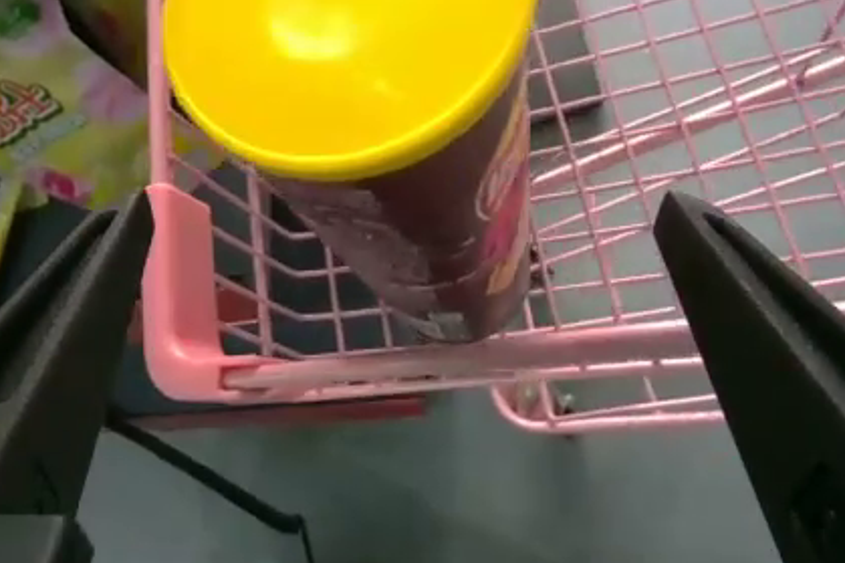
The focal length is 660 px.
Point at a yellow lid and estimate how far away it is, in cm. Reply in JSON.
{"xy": [349, 3], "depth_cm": 11.4}
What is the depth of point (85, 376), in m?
0.095
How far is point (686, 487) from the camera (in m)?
0.757
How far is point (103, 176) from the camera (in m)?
0.464
